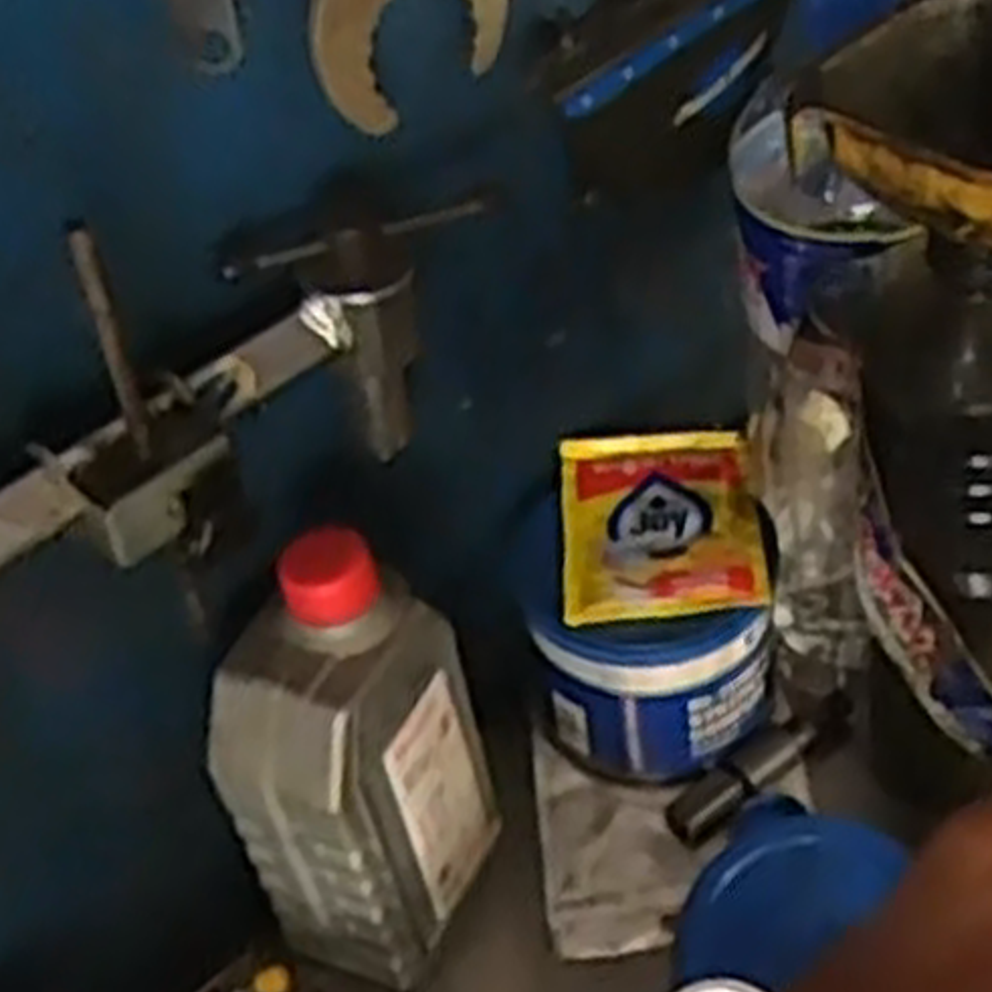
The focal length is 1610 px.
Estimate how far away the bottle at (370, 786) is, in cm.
57.3
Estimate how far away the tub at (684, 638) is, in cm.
67.2
